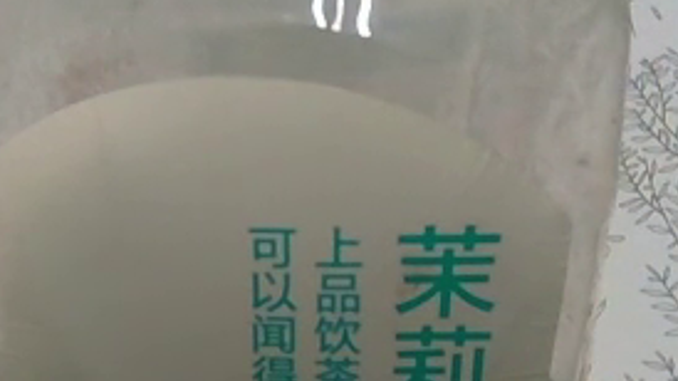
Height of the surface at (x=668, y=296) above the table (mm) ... 0
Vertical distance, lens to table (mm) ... 360
